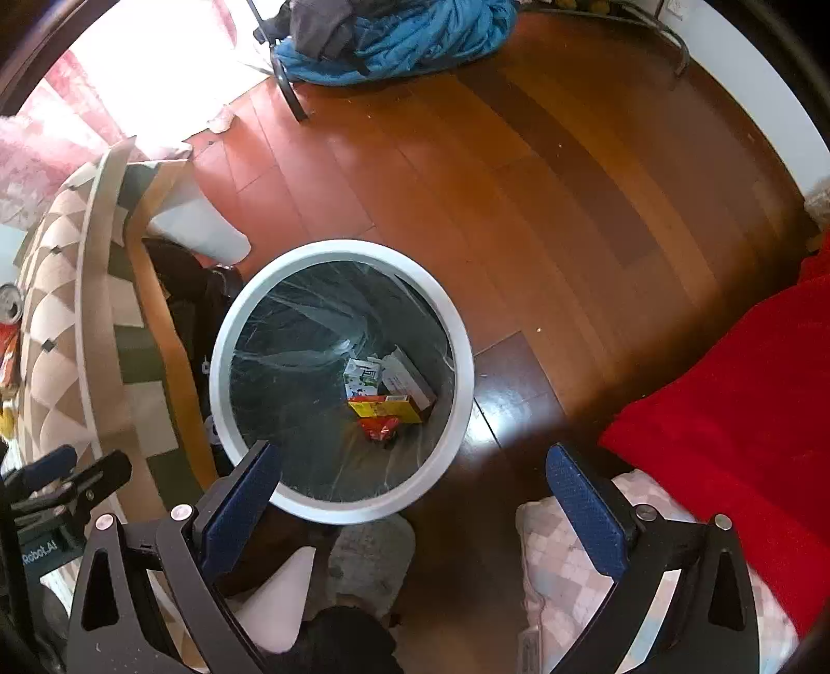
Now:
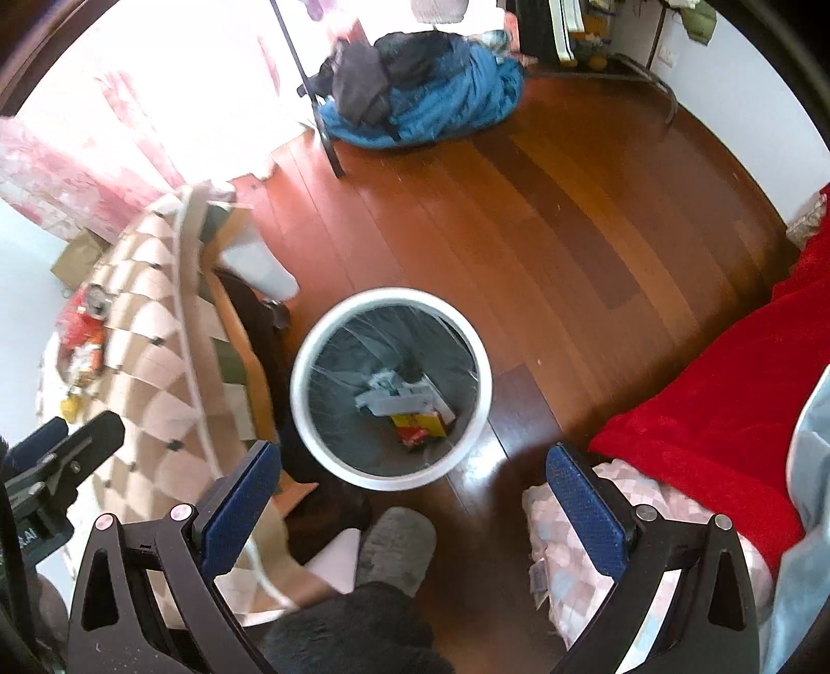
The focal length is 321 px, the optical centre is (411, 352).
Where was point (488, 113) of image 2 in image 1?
[474, 44]
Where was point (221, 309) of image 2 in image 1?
[142, 287]
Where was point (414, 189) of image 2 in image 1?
[386, 127]
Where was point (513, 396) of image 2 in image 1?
[507, 371]
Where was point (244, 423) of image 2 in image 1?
[160, 431]
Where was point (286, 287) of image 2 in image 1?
[236, 248]
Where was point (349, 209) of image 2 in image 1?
[310, 154]
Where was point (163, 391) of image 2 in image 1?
[53, 410]
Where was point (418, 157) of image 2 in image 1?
[392, 93]
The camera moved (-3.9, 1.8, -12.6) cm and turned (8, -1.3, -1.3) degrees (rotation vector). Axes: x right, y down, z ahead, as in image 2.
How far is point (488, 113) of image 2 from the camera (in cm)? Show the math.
Match in image 1: (474, 44)
Lens distortion: too large to triangulate
Depth ≈ 71.0 cm
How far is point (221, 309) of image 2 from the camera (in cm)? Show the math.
Match in image 1: (142, 287)
Lens distortion: too large to triangulate
Depth ≈ 45.0 cm
